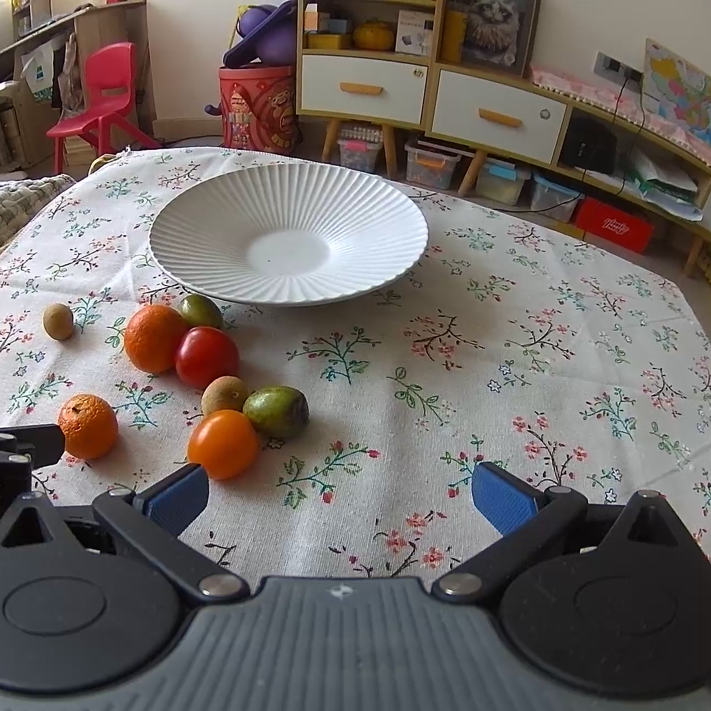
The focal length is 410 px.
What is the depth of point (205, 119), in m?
1.365
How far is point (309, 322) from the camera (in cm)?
27.2
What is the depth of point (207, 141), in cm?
135.6
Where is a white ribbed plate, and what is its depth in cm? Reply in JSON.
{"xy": [283, 233], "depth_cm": 33.5}
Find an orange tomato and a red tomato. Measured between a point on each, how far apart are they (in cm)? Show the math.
Orange tomato: pixel (226, 443), depth ≈ 18.5 cm
Red tomato: pixel (207, 354), depth ≈ 21.9 cm
Offset across the image ≈ 4.8 cm
Depth offset = 21.9 − 18.5 = 3.4 cm
Distance = √(offset across the image² + depth offset²) = √(4.8² + 3.4²) = 5.9 cm
